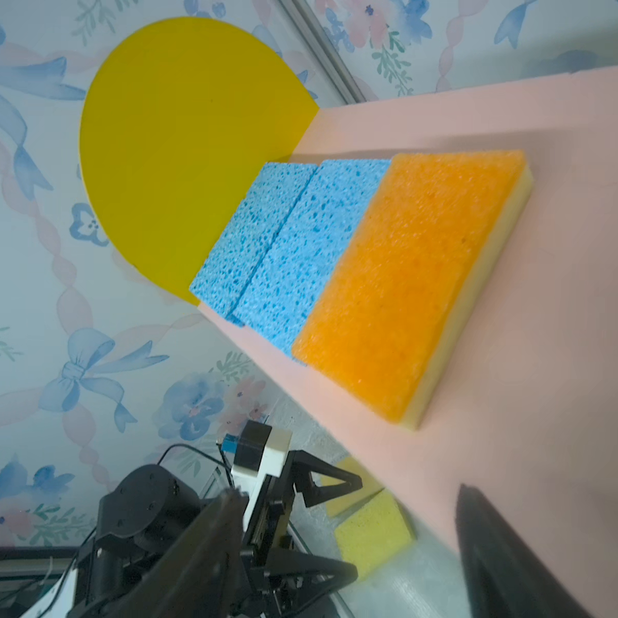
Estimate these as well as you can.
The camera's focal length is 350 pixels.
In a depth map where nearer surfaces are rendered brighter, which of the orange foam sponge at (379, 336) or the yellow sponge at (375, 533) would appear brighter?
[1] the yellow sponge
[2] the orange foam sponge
[2]
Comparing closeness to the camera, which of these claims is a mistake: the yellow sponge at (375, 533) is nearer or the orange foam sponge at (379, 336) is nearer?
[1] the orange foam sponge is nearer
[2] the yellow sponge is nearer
[2]
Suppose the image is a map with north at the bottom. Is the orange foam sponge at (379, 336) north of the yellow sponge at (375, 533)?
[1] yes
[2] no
[2]
